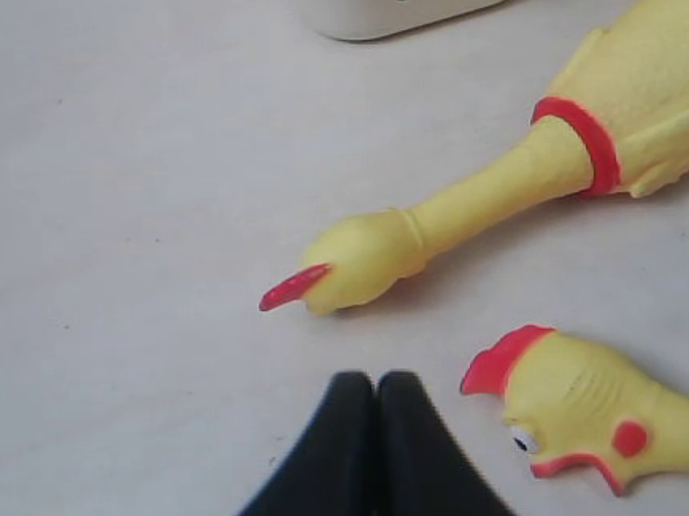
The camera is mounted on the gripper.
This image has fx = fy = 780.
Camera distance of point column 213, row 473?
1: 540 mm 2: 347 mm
2
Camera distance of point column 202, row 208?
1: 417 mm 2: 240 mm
1
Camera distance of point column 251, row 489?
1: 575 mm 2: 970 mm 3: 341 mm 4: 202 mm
3
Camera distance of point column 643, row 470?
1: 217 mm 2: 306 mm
2
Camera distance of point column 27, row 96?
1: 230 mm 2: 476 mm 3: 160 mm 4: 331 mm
2
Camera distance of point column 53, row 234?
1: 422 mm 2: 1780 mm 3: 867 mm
1
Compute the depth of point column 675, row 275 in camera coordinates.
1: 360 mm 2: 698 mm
1
